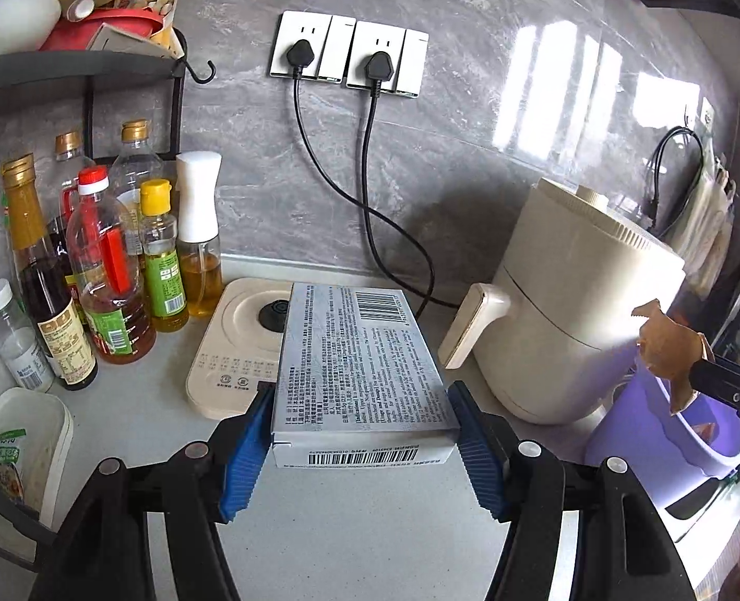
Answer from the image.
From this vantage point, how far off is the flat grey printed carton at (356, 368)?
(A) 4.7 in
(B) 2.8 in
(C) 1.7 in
(A)
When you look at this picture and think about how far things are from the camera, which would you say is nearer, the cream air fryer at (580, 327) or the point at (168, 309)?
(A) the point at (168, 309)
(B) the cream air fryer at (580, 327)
(B)
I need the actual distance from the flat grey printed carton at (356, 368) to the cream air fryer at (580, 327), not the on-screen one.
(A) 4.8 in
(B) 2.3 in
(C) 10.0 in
(C)
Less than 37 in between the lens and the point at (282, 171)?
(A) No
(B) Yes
(B)
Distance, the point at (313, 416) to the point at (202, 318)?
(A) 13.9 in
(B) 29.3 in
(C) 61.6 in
(A)
